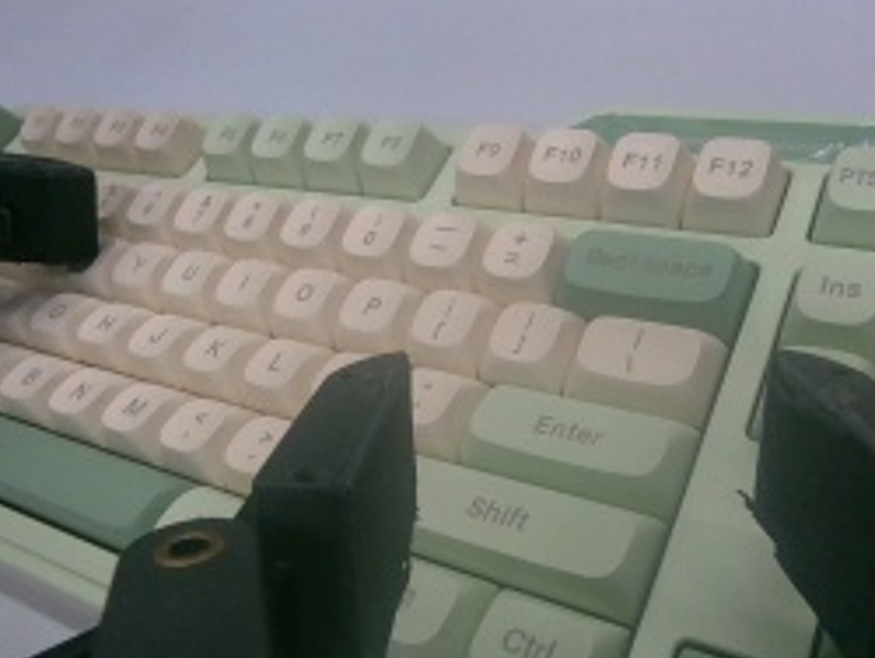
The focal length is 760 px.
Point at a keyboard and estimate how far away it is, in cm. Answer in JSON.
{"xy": [589, 264], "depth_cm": 15.1}
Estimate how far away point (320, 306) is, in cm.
16.9
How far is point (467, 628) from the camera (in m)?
0.120
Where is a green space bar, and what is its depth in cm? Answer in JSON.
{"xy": [96, 495], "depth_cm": 15.7}
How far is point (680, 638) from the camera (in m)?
0.116
